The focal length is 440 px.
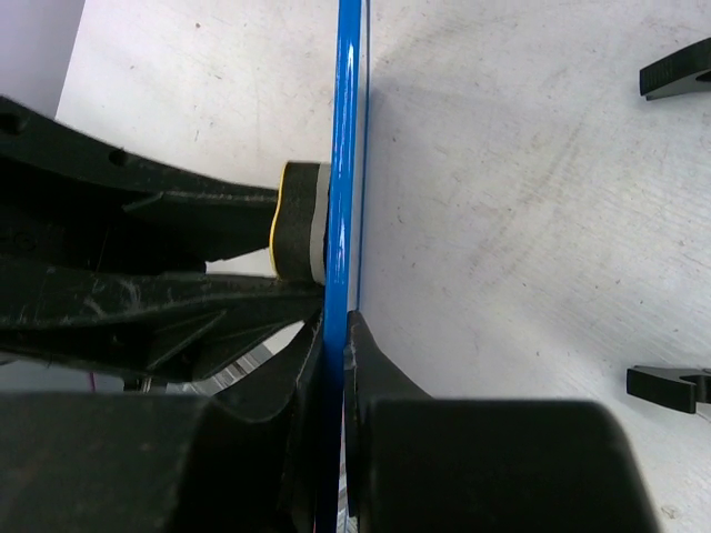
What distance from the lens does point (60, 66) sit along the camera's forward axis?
616 mm

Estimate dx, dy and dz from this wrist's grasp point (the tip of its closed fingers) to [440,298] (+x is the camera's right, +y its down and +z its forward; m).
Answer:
(0.062, 0.000, 0.137)

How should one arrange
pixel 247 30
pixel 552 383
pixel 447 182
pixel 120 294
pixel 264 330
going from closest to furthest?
pixel 120 294, pixel 264 330, pixel 552 383, pixel 447 182, pixel 247 30

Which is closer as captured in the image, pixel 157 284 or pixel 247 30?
pixel 157 284

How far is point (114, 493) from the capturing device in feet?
0.10

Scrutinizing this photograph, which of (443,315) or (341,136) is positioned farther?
(443,315)

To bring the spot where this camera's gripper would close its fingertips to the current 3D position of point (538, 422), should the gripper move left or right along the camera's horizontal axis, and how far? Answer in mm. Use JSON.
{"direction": "right", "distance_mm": 20}

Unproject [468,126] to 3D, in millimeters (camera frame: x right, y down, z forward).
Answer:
(71, -94, 276)

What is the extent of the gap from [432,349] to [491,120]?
15.0 cm

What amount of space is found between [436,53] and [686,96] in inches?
5.72

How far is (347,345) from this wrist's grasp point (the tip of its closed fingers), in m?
0.04

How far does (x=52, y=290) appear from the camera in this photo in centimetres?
13.0

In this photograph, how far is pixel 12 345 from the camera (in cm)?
13.1

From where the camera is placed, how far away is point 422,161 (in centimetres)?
29.3

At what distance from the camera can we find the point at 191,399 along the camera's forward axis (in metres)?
0.03

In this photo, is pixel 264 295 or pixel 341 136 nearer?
pixel 341 136

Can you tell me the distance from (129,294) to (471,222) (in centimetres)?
20.3

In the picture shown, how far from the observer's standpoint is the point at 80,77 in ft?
1.85

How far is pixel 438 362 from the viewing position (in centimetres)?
28.7

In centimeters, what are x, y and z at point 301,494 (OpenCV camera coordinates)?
(-0.8, 3.4, 6.6)

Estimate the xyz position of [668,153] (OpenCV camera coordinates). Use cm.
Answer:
(15.8, -6.0, 21.7)

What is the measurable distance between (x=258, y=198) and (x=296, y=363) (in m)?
0.08

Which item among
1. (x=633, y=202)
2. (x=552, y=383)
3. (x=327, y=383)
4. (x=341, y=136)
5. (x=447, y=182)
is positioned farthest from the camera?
(x=447, y=182)

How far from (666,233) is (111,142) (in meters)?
0.56

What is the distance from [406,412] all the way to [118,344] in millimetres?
155

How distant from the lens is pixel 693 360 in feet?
0.69

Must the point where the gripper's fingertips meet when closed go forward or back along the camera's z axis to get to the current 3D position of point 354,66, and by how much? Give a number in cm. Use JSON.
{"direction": "back", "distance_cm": 3.9}
